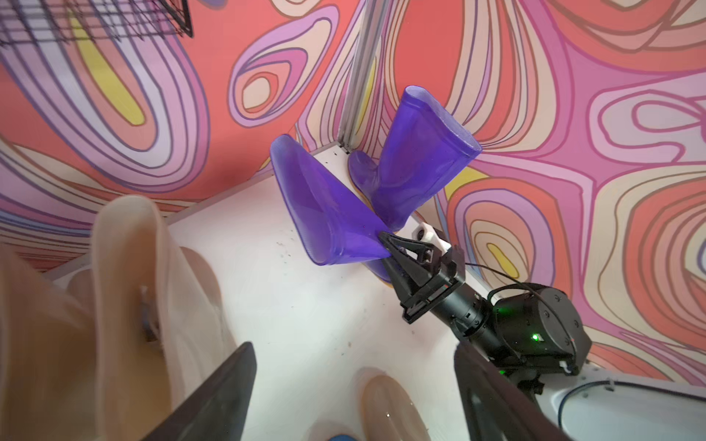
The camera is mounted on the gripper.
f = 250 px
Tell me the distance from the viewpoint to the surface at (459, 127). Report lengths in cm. 39.2
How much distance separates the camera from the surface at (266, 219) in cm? 53.2
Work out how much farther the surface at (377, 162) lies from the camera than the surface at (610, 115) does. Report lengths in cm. 38.3
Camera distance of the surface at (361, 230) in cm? 28.4
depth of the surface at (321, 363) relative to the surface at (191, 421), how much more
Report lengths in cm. 35.3
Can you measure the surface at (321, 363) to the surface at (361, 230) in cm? 25.9
